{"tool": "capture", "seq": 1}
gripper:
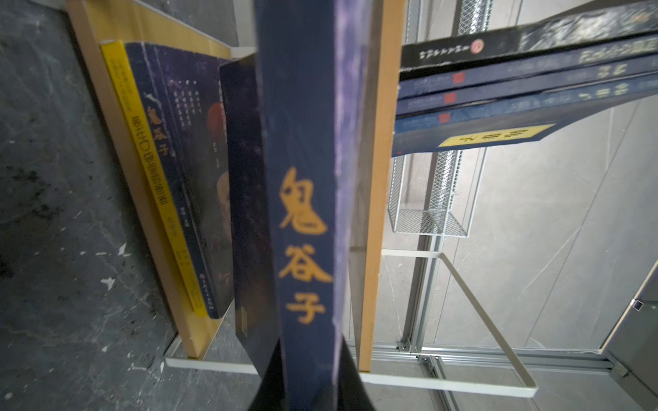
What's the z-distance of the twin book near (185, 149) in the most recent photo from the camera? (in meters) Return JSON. {"result_m": 0.163}
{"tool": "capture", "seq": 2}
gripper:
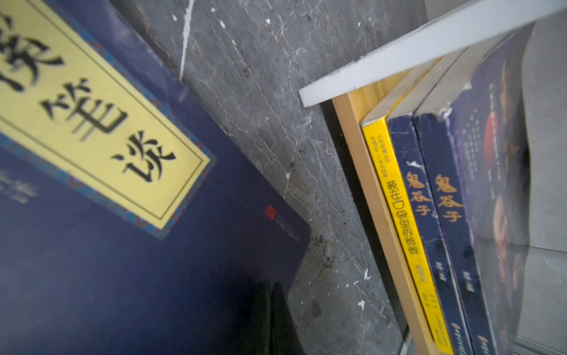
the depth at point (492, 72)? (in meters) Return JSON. {"result_m": 0.116}
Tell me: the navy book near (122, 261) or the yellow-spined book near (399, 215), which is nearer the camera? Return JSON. {"result": "navy book"}
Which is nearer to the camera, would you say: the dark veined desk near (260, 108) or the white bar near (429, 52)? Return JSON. {"result": "white bar"}
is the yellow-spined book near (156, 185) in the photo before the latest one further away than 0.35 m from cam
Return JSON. {"result": false}
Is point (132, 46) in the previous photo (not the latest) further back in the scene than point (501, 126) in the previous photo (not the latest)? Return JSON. {"result": false}
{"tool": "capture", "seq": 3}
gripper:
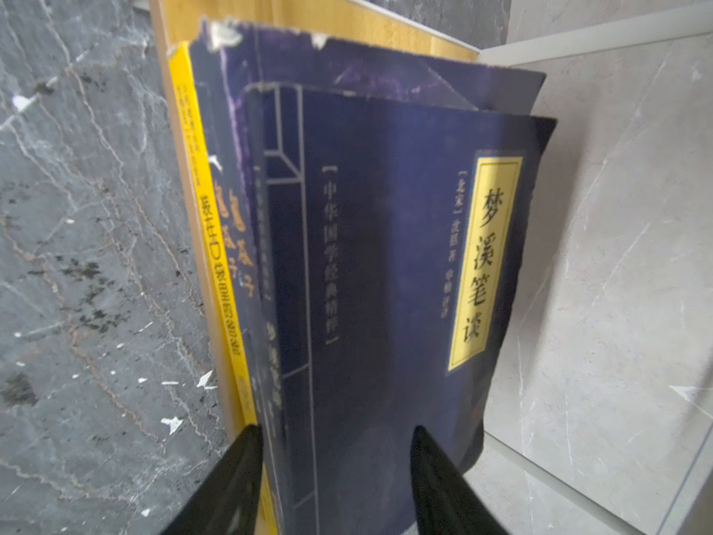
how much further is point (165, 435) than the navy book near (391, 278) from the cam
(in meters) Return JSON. {"result_m": 0.045}
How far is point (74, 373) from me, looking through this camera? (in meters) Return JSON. {"result_m": 0.115}
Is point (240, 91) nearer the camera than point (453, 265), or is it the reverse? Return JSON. {"result": "point (240, 91)"}
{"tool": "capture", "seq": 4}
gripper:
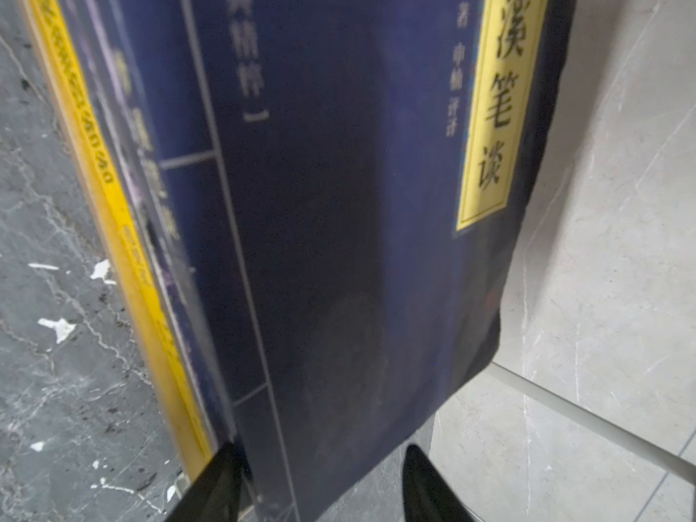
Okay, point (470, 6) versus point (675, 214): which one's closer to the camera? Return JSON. {"result": "point (470, 6)"}
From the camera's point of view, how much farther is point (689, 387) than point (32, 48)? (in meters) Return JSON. {"result_m": 0.220}
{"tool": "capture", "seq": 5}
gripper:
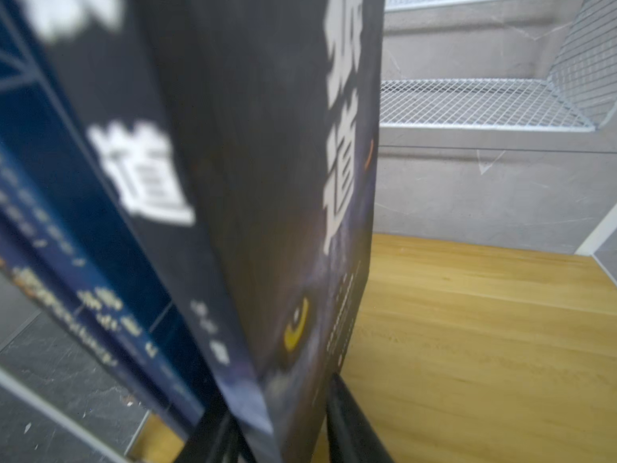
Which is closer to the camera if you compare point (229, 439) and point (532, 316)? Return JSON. {"result": "point (229, 439)"}
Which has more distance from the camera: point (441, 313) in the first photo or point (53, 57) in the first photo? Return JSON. {"result": "point (441, 313) in the first photo"}
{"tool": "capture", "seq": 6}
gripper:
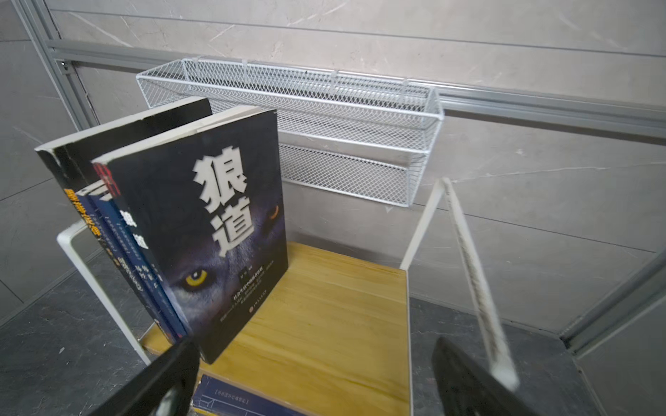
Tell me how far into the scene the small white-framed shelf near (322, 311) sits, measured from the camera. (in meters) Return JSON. {"result_m": 0.306}
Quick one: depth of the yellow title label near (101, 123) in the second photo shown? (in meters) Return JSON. {"result_m": 0.066}
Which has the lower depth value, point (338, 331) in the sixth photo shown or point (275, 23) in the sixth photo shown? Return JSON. {"result": "point (338, 331) in the sixth photo shown"}
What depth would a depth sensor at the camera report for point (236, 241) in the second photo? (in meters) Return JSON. {"result_m": 0.099}
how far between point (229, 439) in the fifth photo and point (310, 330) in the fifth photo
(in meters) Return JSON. {"result_m": 0.036}
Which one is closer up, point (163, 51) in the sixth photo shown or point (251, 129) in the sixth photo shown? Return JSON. {"result": "point (251, 129) in the sixth photo shown"}
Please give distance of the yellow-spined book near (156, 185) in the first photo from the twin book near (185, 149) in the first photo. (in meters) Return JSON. {"result_m": 0.033}
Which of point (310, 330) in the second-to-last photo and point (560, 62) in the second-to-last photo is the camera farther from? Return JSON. {"result": "point (560, 62) in the second-to-last photo"}
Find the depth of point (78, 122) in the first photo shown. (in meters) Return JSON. {"result_m": 0.153}
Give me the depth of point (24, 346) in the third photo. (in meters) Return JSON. {"result_m": 0.102}
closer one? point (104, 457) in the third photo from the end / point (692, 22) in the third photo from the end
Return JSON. {"result": "point (104, 457) in the third photo from the end"}
